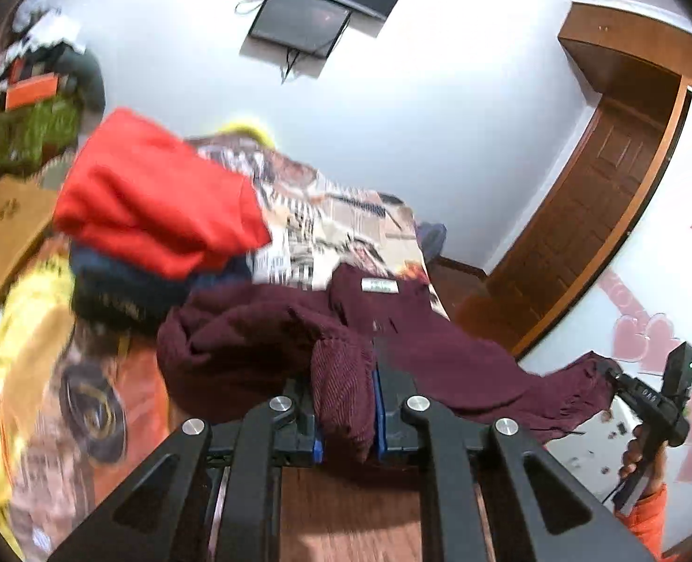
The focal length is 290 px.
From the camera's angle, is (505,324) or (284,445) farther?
(505,324)

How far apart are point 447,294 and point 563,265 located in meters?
0.93

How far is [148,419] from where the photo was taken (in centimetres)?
25.9

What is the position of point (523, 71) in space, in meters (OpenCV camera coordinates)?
(1.126, -1.334, 1.208)

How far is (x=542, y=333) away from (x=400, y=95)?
1426mm

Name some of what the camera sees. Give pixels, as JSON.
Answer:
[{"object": "maroon jacket", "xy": [265, 344]}]

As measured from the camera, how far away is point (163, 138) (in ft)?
0.99

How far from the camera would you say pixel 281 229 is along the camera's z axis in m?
0.58

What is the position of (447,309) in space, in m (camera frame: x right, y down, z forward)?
(0.639, 0.179, 1.749)

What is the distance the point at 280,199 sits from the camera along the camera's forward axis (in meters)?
0.69

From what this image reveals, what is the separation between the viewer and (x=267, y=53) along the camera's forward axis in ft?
3.26

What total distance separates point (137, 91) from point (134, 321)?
1.35 metres

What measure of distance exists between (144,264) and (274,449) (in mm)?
258

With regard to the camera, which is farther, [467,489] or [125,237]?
[125,237]

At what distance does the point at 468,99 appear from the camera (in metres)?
1.34

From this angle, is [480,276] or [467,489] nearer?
[467,489]

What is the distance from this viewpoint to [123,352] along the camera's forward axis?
0.30 m

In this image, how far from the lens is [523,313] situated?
1924 millimetres
